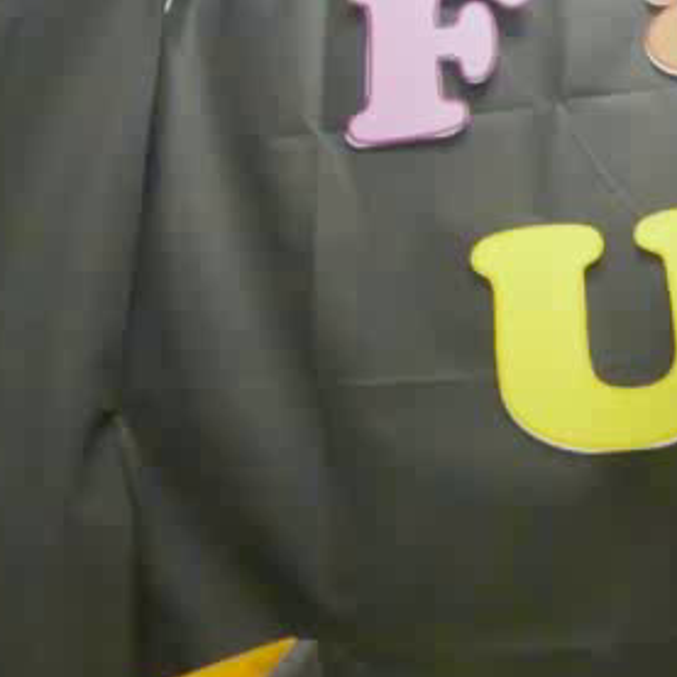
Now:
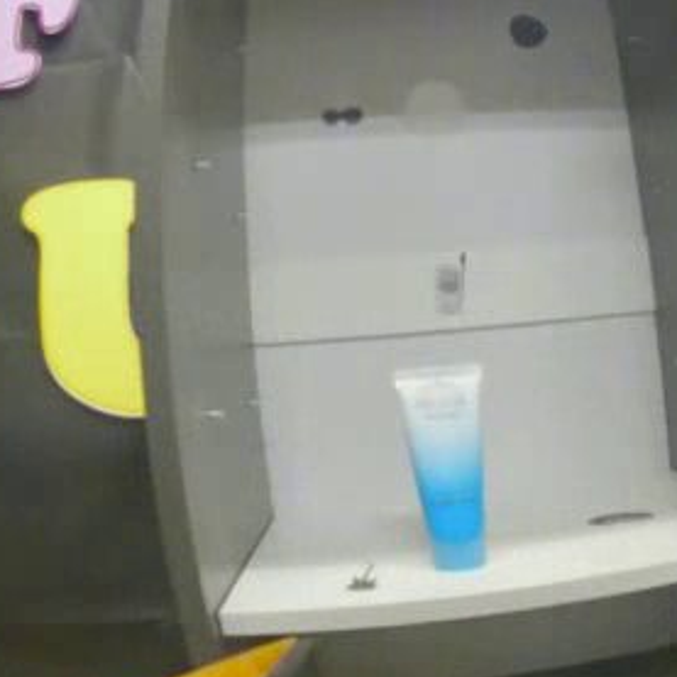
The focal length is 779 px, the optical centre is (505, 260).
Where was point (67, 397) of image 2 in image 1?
[526, 435]
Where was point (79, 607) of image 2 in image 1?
[527, 639]
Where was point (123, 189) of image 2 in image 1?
[582, 233]
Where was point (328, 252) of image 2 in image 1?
out of view
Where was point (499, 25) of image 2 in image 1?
out of view
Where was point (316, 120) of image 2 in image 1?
out of view
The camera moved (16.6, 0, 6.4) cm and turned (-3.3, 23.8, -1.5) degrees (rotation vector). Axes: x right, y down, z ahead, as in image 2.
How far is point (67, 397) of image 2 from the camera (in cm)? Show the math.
In image 1: (526, 435)
Lens distortion: too large to triangulate
Estimated depth ≈ 81.6 cm
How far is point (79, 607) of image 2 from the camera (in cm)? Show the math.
In image 1: (527, 639)
Lens distortion: too large to triangulate
Estimated depth ≈ 76.6 cm
